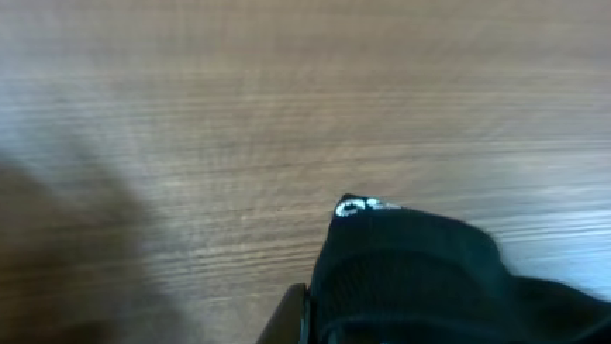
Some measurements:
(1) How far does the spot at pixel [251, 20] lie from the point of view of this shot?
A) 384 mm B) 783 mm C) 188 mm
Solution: C
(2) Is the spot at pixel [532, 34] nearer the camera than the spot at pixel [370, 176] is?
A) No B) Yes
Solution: A
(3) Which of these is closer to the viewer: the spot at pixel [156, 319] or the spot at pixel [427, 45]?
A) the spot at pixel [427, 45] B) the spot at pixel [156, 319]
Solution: B
